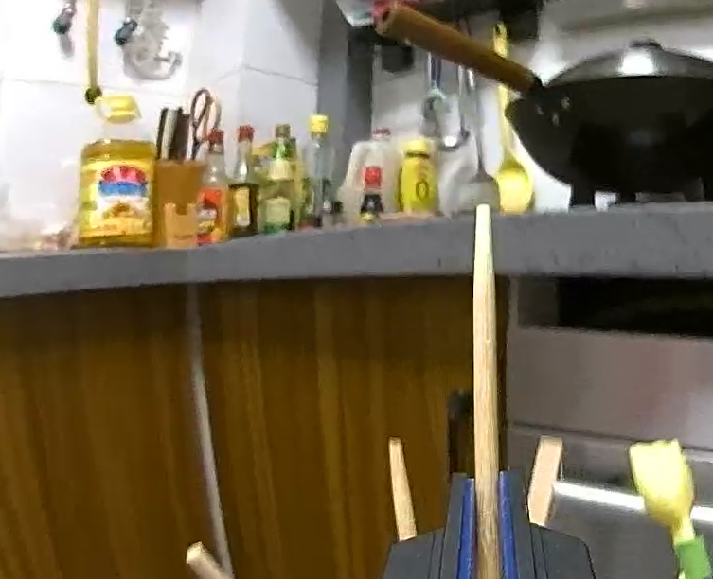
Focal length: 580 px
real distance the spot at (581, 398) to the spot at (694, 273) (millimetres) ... 129
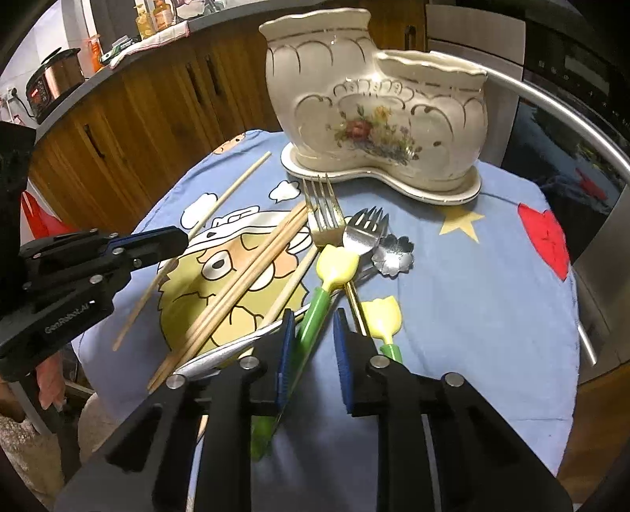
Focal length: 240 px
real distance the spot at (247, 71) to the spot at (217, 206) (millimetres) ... 662
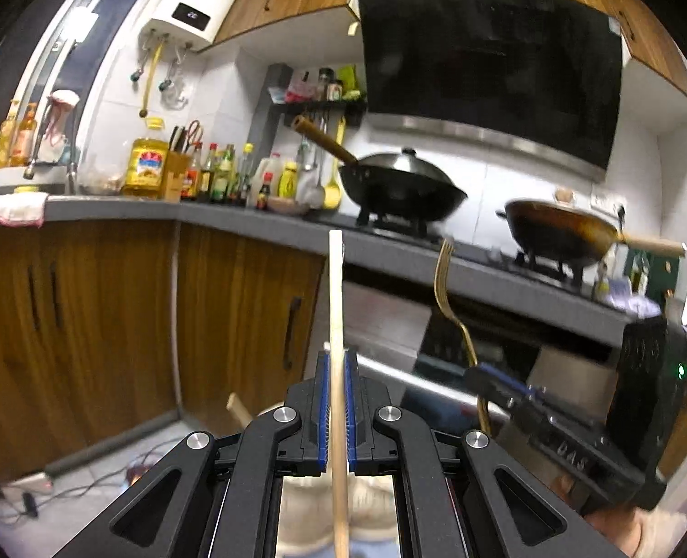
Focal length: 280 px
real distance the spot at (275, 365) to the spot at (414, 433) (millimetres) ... 543
